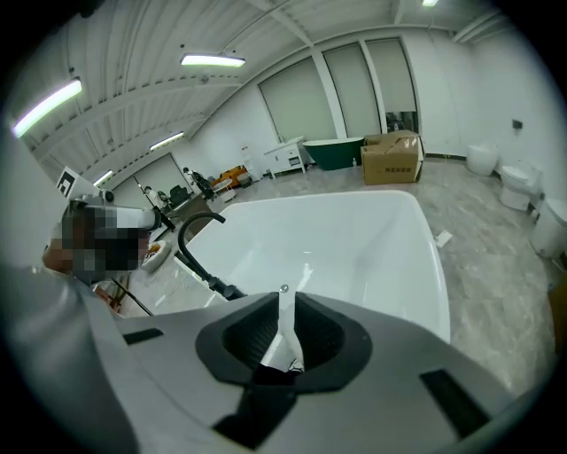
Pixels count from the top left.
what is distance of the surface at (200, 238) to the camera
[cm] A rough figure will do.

approximately 103 centimeters

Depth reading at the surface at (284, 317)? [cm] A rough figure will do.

approximately 75 centimeters

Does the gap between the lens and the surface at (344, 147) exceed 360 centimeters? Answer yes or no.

no

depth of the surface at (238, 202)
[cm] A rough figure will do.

approximately 324 centimeters

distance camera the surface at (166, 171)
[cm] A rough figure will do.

approximately 396 centimeters

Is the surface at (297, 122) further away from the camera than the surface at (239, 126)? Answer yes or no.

no

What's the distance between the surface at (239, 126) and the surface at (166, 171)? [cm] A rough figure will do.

approximately 342 centimeters

